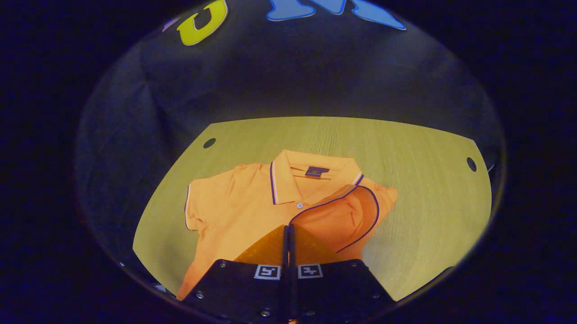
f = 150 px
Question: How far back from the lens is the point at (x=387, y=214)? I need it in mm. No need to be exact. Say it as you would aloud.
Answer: one hundred seventy-two millimetres

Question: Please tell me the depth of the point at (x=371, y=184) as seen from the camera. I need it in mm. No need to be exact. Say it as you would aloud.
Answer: two hundred sixteen millimetres

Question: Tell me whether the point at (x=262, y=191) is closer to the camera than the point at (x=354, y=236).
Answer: no

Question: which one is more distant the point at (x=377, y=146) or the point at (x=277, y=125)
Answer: the point at (x=277, y=125)

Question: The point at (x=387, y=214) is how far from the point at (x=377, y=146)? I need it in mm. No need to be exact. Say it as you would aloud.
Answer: one hundred seventy-seven millimetres

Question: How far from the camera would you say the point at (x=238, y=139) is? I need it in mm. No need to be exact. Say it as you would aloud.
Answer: three hundred ninety-one millimetres

